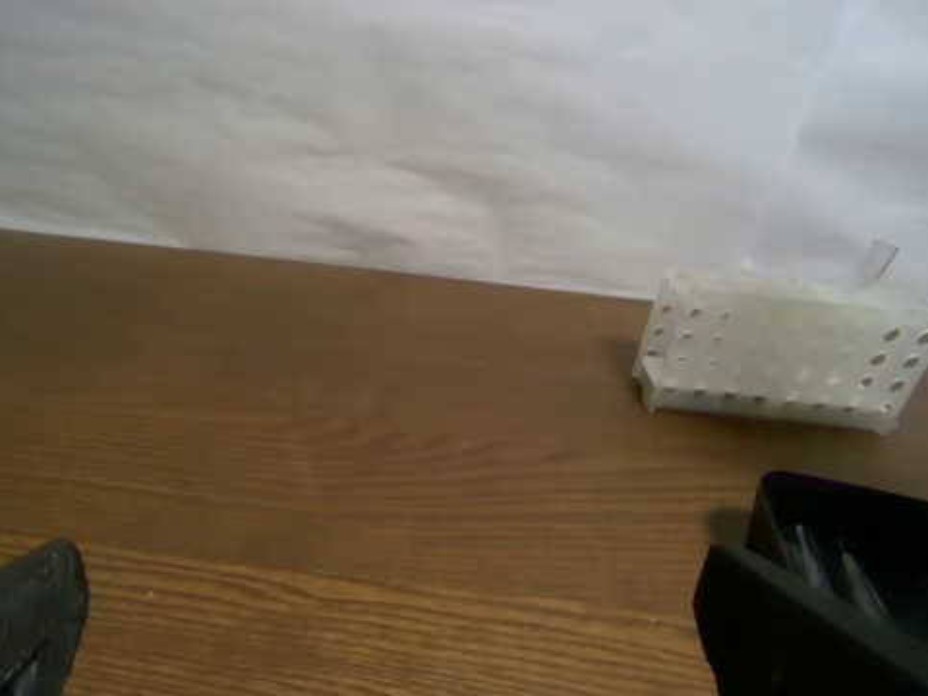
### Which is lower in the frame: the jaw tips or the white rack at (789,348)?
the jaw tips

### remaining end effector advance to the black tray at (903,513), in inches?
8.0

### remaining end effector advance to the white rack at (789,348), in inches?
13.3

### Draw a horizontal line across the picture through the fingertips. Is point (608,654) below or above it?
below

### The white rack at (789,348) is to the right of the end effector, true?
yes

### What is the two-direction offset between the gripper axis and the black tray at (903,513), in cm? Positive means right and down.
26.2, 15.1

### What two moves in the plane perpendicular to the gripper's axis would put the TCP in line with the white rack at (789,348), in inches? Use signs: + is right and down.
10.3, 4.8

